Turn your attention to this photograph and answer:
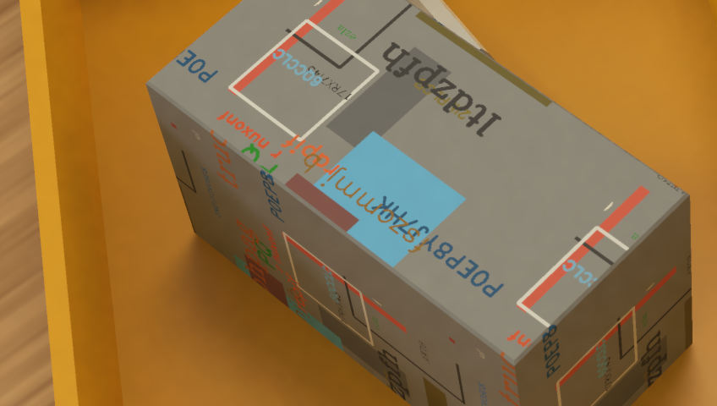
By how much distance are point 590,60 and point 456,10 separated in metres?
0.046

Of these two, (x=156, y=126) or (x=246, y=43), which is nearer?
(x=246, y=43)

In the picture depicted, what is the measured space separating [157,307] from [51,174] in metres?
0.073

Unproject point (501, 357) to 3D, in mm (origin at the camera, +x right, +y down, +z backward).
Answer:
(34, 37, -575)

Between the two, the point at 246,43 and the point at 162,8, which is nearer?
the point at 246,43

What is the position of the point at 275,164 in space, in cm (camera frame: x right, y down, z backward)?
(-2.1, -1.0, -61.3)

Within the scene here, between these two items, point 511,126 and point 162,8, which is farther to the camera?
point 162,8

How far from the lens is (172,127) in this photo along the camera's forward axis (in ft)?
2.107

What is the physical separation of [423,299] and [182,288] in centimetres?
11.6

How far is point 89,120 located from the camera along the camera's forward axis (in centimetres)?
71.3

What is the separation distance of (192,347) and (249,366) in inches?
0.72

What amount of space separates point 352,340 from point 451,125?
74mm

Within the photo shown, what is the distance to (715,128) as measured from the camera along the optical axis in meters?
0.692

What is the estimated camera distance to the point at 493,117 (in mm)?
613

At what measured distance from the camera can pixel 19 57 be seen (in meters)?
0.743

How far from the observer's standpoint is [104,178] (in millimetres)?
709

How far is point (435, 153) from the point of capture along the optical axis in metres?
0.609

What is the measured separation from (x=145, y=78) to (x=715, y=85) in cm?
17.2

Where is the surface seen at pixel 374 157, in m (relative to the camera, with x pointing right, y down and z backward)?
(0.004, -0.012, -0.610)

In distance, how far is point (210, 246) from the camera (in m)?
0.691

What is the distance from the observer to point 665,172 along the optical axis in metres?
0.686
